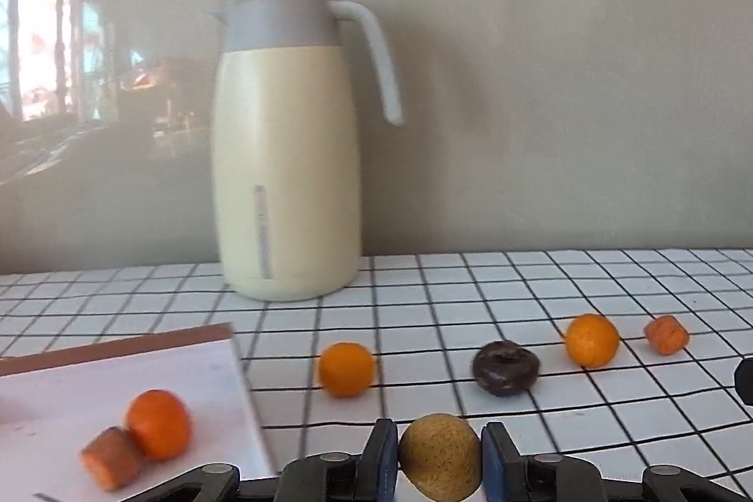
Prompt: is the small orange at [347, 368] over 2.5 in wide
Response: no

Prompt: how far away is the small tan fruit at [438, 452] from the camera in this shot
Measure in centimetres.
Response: 13.8 cm, roughly.

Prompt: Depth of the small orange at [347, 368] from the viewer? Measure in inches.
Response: Its depth is about 12.8 in.

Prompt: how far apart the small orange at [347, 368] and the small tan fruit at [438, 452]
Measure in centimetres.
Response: I get 19.6 cm.

